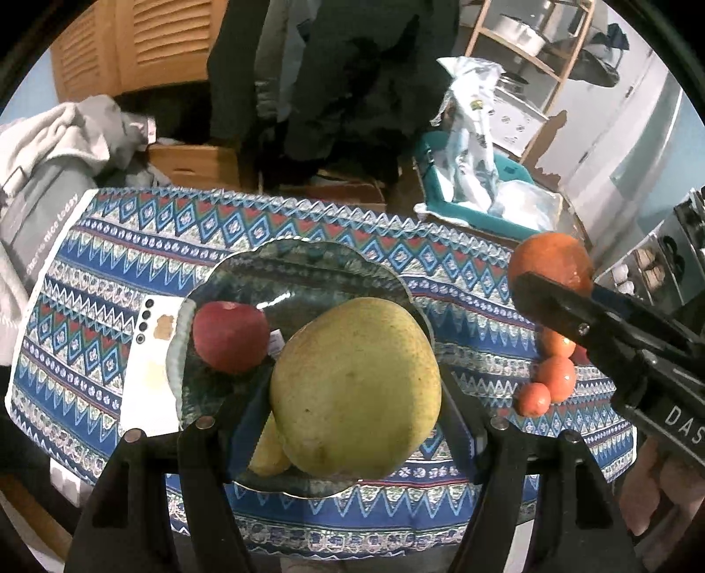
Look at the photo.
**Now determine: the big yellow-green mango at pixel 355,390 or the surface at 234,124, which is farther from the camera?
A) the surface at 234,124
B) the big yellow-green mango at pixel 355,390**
A)

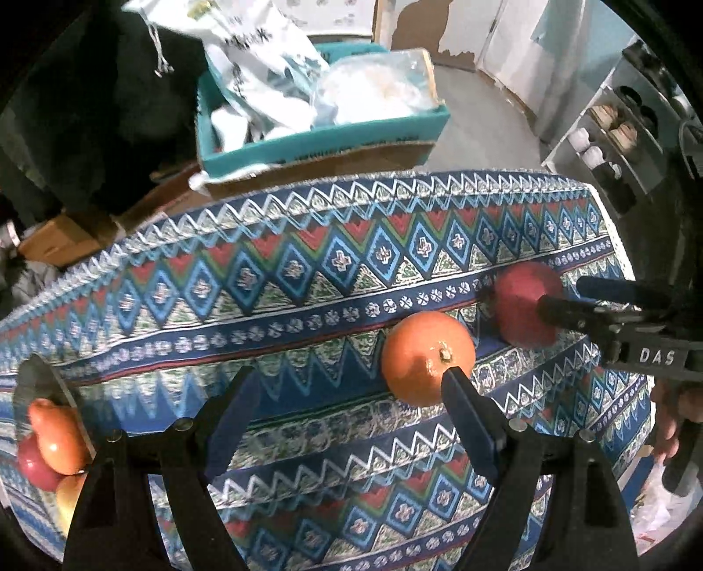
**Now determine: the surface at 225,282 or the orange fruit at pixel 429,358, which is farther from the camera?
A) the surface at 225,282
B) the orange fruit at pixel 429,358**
A)

